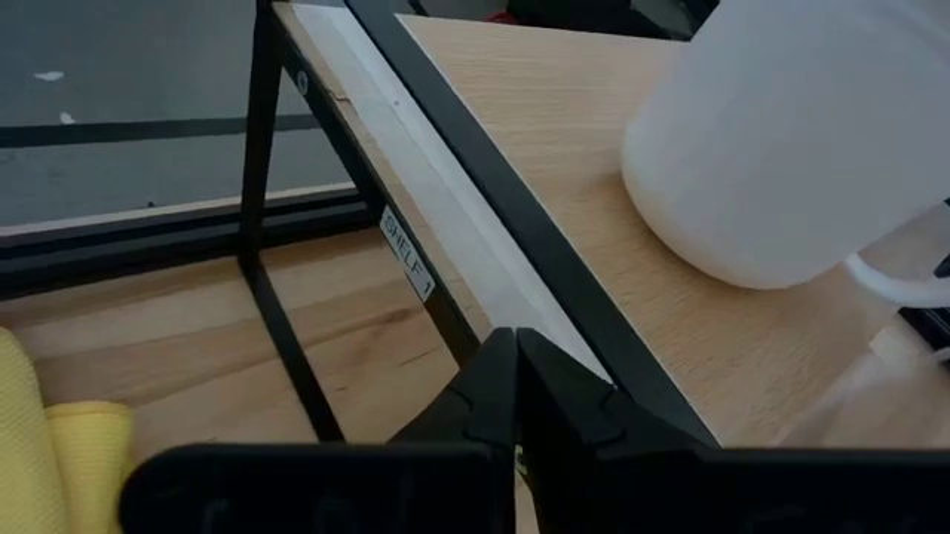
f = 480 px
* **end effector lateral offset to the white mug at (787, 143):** 0.077 m right
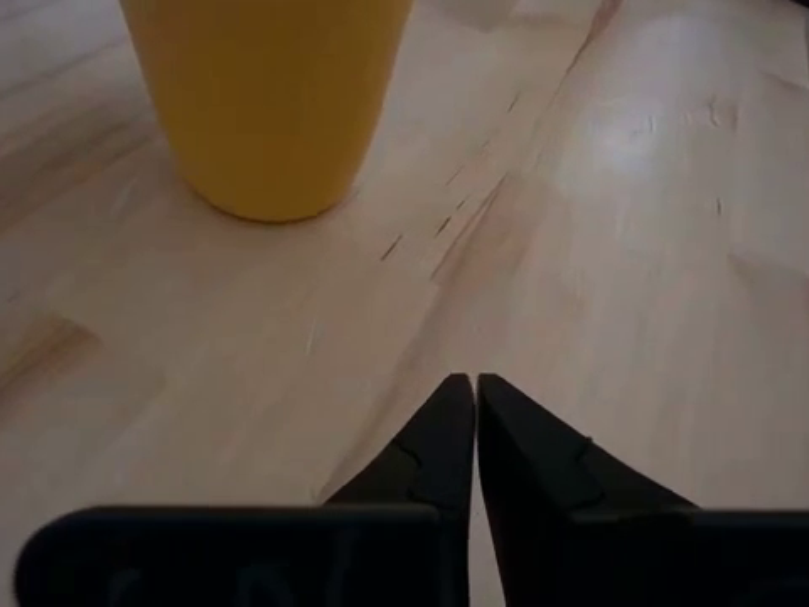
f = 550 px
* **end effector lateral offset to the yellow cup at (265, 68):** 0.049 m left
